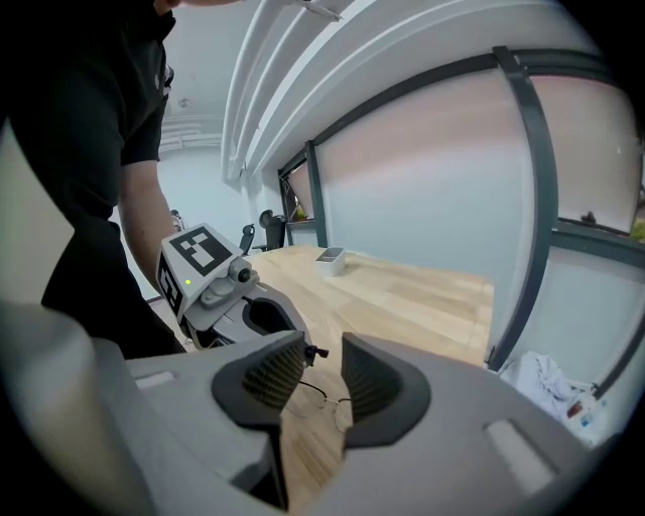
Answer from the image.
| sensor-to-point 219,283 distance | 147 mm |
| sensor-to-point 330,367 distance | 227 mm |
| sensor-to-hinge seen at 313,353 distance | 152 mm |
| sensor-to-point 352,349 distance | 93 mm |
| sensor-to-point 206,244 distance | 145 mm |
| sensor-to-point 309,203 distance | 2148 mm |
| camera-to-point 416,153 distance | 765 mm |
